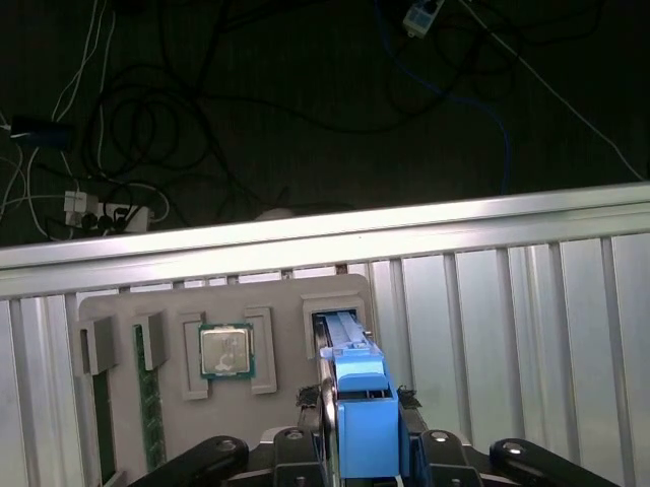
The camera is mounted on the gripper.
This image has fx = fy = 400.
If a ripple spread out evenly in all directions from the camera, which object would it pass first, the disk or the silver-topped processor chip at pixel column 224, row 350?
=> the disk
If the box drawn around the disk is expanded until it covers the silver-topped processor chip at pixel column 224, row 350 too, which vertical edge of the box stays where it was, the right or left one?
=> right
If I'm facing the camera, should I look to my left or right of the silver-topped processor chip at pixel column 224, row 350 to find the disk?
=> left
